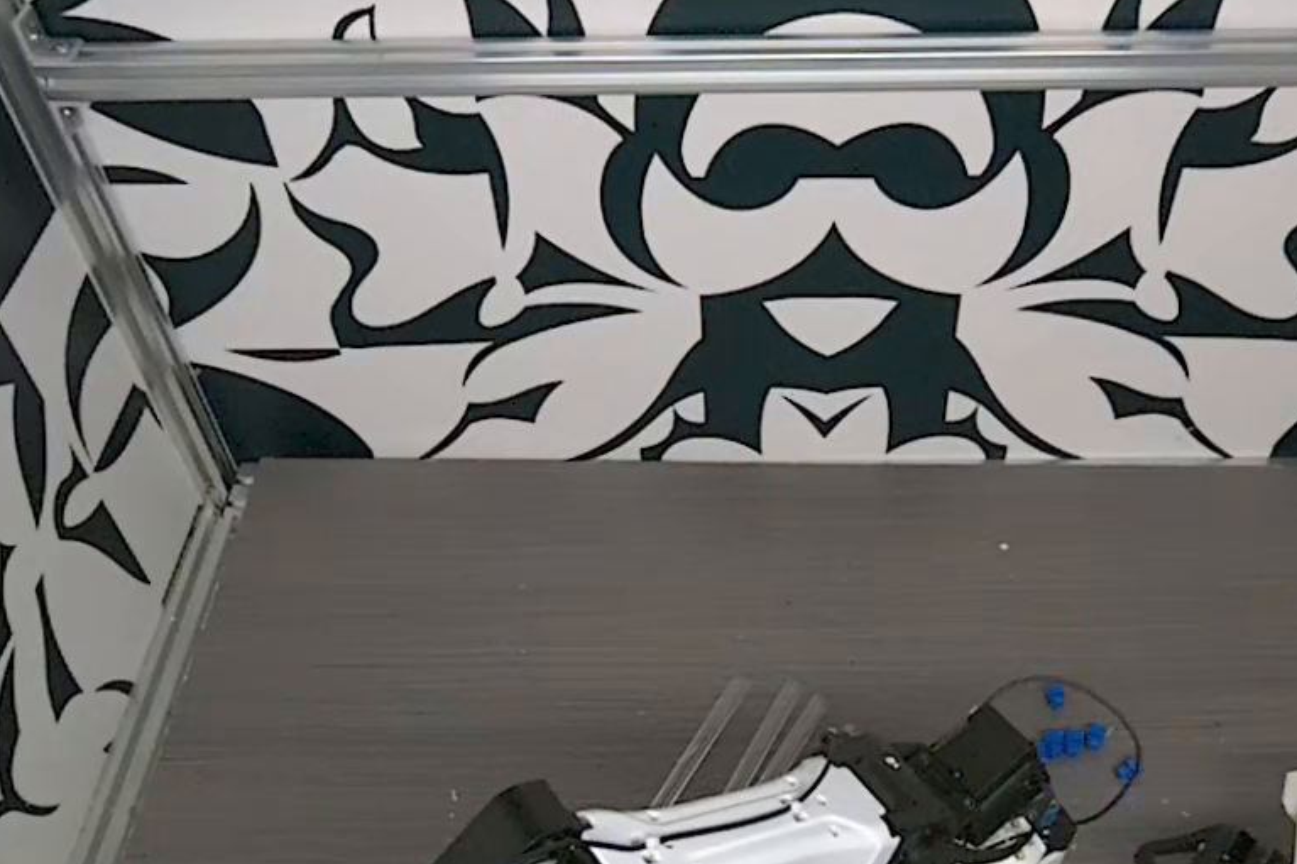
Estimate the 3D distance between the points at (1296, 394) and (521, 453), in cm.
75.6
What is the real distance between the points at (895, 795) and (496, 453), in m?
0.73
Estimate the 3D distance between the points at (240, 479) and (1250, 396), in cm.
99.0
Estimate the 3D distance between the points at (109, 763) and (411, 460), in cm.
39.2
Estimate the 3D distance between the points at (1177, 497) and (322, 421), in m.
0.84
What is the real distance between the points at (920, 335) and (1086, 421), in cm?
20.0
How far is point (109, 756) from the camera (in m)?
1.10
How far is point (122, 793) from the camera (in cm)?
106.3
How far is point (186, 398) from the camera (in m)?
1.19
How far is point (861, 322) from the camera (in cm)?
117.6
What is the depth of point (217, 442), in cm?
125.5
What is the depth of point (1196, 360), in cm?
120.5
